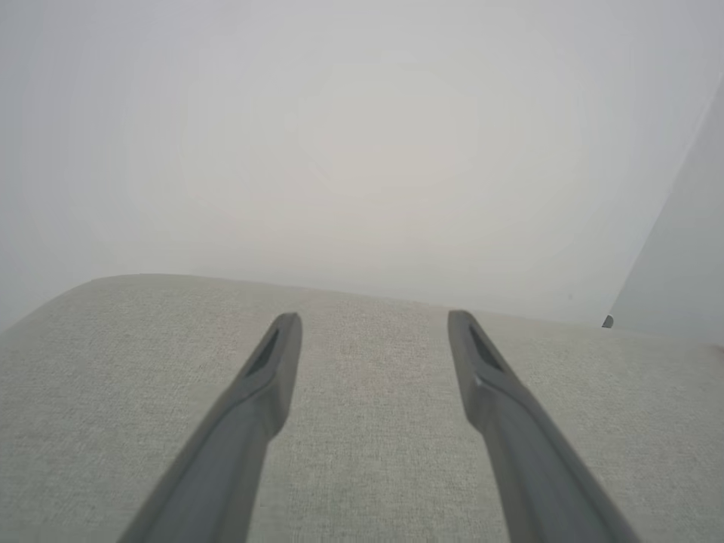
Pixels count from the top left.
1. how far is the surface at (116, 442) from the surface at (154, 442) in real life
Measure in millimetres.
23 millimetres
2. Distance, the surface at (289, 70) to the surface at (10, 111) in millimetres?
436 millimetres
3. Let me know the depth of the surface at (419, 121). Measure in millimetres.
518 millimetres
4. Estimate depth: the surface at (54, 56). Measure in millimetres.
502 millimetres
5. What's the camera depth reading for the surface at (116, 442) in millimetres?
236 millimetres
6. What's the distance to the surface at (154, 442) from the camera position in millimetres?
238 millimetres
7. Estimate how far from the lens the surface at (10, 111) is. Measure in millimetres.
546 millimetres
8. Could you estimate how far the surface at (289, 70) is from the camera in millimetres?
491 millimetres
